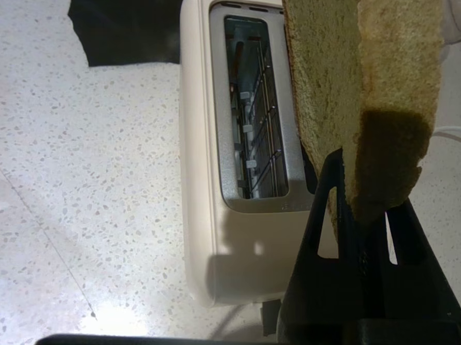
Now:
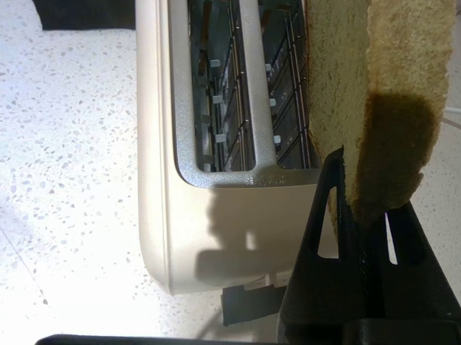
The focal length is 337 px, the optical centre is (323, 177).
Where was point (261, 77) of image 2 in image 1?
[292, 111]
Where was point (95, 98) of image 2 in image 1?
[133, 126]
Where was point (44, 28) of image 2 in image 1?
[89, 65]
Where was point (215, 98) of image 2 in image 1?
[245, 127]
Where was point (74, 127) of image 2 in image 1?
[116, 153]
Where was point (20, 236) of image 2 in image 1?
[71, 254]
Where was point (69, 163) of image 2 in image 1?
[111, 186]
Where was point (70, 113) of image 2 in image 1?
[112, 140]
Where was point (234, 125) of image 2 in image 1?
[264, 153]
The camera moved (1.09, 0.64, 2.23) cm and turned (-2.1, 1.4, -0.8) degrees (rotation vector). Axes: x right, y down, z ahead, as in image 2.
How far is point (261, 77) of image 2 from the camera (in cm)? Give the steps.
Match in image 1: (292, 111)
Lens distortion: small
With the camera's turn undone = (292, 111) rotated by (2.1, -1.4, 0.8) degrees = (284, 97)
Parallax in x = 284 - 261 = 23 px
Pixels from centre = 284 - 323 = -39 px
Depth = (focal length × move right - pixels from centre × move ahead) / parallax = (337 × 1.09 - (-39) × 2.23) / 23 = (367.33 - (-86.97)) / 23 = 454.3 / 23 = 19.8 cm
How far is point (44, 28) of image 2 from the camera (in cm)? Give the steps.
Match in image 1: (89, 65)
Lens distortion: small
With the camera's turn undone = (89, 65) rotated by (2.1, -1.4, 0.8) degrees = (75, 46)
Parallax in x = 75 - 44 = 31 px
Pixels from centre = 75 - 323 = -248 px
Depth = (focal length × move right - pixels from centre × move ahead) / parallax = (337 × 1.09 - (-248) × 2.23) / 31 = (367.33 - (-553.04)) / 31 = 920.37 / 31 = 29.7 cm
